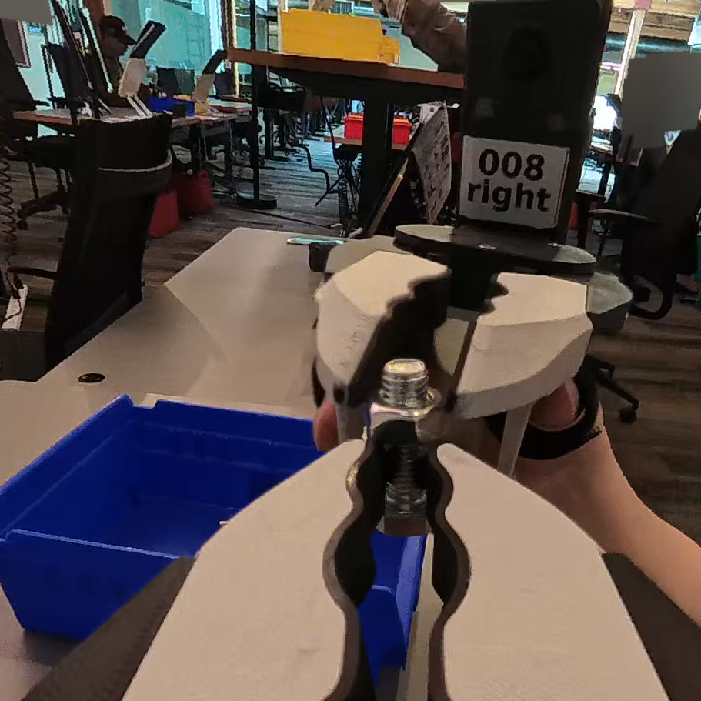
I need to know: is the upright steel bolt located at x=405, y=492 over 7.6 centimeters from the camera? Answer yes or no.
Yes
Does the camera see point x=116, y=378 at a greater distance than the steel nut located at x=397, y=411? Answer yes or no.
Yes
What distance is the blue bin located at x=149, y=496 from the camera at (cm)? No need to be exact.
Approx. 61 centimeters
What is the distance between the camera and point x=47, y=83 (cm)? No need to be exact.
Approx. 551 centimeters
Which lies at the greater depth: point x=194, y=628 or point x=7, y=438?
Point x=7, y=438
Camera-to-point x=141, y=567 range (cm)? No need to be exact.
Approx. 38 centimeters
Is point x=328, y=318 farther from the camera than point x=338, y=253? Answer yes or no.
No
